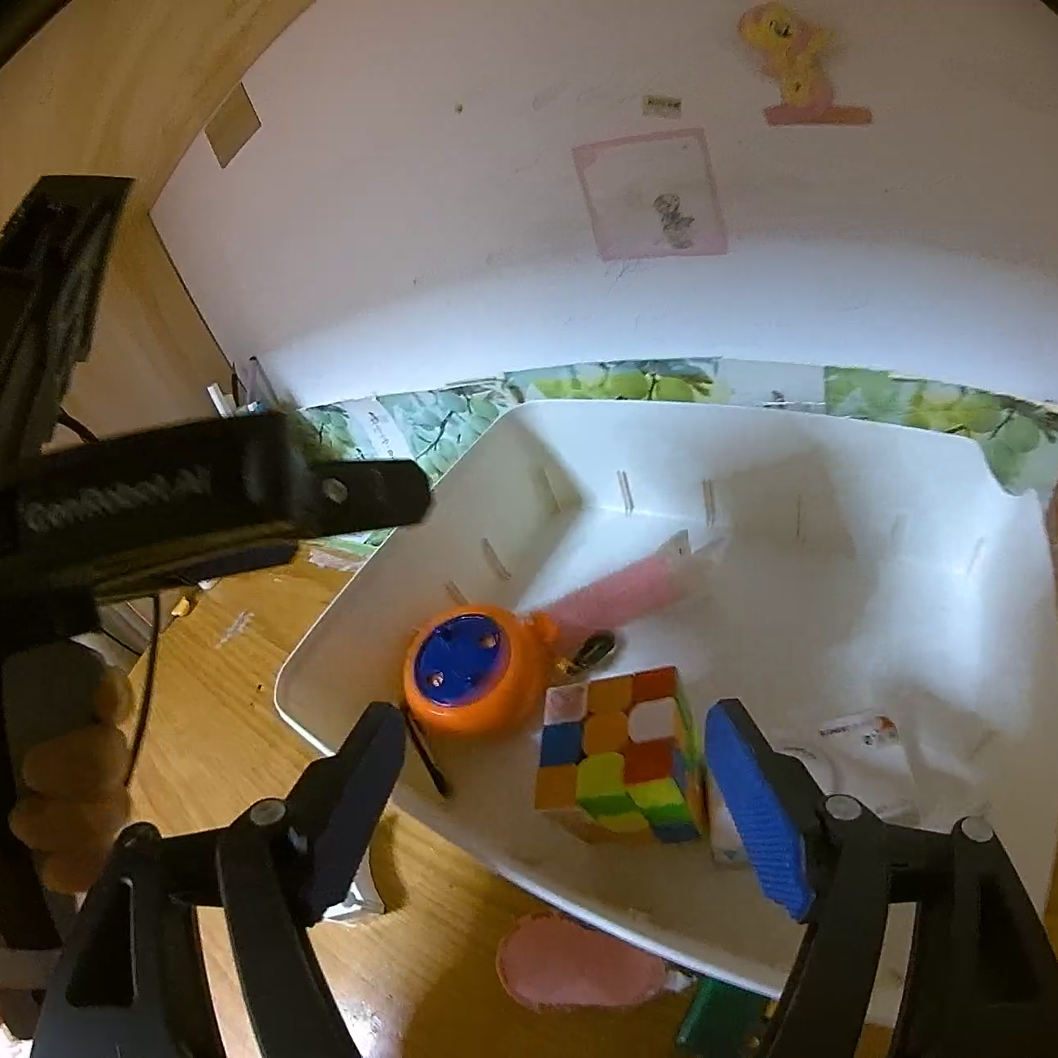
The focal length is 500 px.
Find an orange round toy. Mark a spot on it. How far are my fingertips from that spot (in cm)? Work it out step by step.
Where the fingertips would meet: at (561, 712), depth ~ 12.9 cm
Orange round toy: at (478, 666), depth ~ 24.3 cm
Ahead = object depth - fingertip depth = 24.3 - 12.9 = 11.4 cm
Right of the fingertips ~ -4.0 cm
Down from the fingertips ~ 0.9 cm
Total distance = sqrt(ahead**2 + right**2 + down**2) = sqrt(11.4**2 + (-4.0)**2 + 0.9**2) = 12.1 cm
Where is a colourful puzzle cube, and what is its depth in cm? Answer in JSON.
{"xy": [619, 773], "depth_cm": 16.4}
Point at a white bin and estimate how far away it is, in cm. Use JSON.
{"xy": [881, 578], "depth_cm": 24.0}
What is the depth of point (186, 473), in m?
0.060
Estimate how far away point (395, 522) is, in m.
0.126
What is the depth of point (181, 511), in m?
0.060
